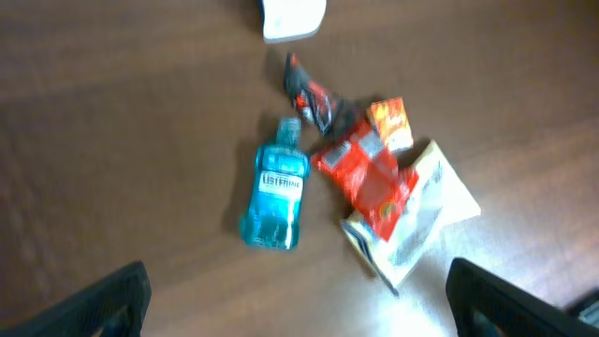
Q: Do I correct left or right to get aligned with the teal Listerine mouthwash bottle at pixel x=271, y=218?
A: Left
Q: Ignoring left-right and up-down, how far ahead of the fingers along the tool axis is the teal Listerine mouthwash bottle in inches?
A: Around 10.1 inches
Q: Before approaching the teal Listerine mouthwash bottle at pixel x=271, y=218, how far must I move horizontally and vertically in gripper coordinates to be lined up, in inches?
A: Left 1.4 inches; down 6.3 inches
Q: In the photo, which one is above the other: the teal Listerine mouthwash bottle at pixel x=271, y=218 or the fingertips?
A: The teal Listerine mouthwash bottle at pixel x=271, y=218
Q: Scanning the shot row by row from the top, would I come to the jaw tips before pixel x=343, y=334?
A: Yes
